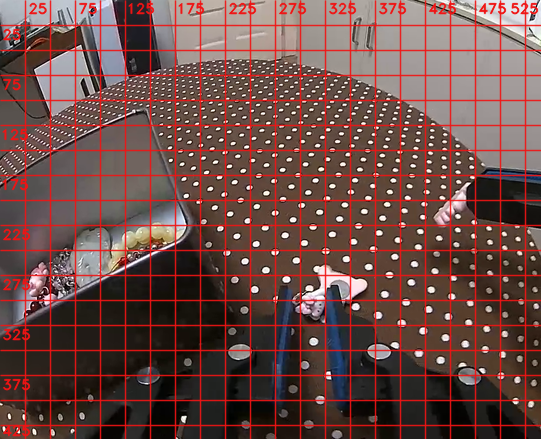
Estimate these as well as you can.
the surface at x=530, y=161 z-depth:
21 inches
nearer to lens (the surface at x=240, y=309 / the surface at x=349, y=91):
The surface at x=240, y=309
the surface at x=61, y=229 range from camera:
6 inches
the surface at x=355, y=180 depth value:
7 inches
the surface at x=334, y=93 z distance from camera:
10 inches
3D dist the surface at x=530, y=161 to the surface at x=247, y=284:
31 inches
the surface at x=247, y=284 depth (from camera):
6 inches
